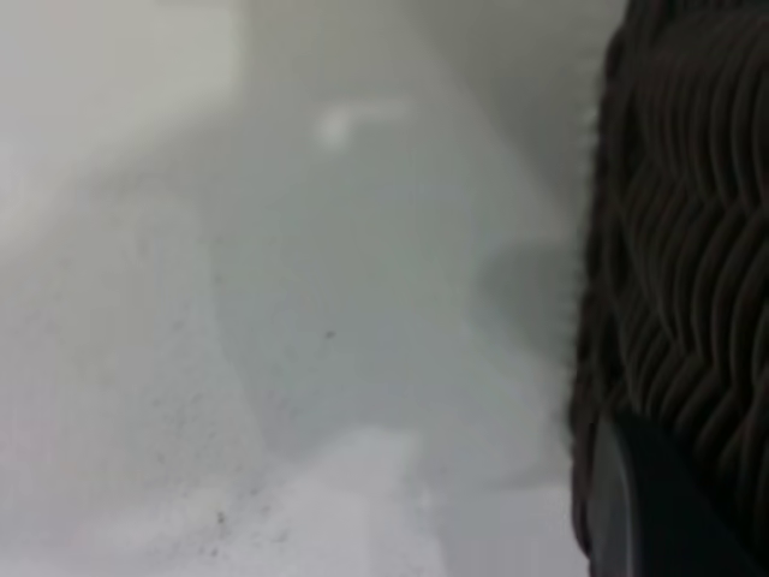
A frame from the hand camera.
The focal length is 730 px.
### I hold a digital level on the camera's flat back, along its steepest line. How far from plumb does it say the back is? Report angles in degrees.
68

